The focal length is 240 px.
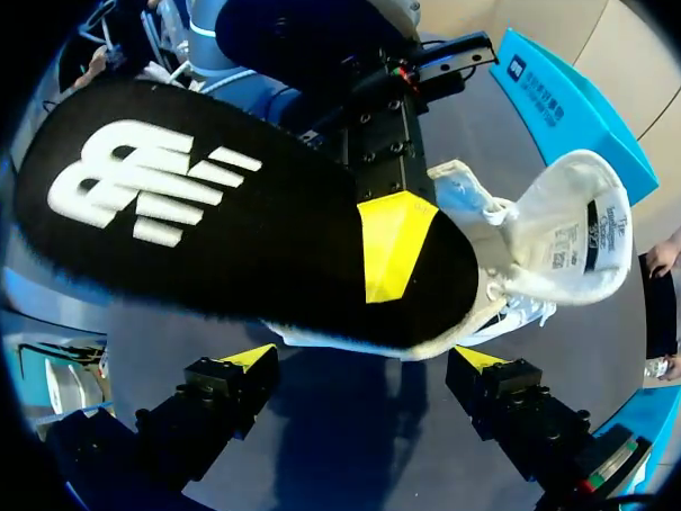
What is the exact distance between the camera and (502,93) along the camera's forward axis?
0.320 m

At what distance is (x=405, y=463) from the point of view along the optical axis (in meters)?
0.149

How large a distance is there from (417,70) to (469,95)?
362 mm

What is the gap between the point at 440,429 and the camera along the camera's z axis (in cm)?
15.9

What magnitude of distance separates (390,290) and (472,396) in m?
0.059

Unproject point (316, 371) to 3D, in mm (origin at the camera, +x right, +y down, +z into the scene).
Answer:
(-22, 98, 183)

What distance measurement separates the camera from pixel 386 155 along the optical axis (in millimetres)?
82

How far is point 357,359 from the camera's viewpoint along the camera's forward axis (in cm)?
18.6

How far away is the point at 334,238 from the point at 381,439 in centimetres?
19.0

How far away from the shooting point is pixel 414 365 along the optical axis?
0.181 metres

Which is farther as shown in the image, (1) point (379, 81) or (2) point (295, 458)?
(2) point (295, 458)

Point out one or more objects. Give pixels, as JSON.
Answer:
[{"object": "insole", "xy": [214, 223]}]

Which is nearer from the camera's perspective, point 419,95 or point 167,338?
point 419,95

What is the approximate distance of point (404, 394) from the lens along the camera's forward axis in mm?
173

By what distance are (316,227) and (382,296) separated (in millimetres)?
32

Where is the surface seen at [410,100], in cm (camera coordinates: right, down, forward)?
(2.9, -6.9, 8.5)

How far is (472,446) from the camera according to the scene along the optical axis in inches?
5.82

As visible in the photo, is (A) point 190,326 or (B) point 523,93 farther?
(B) point 523,93
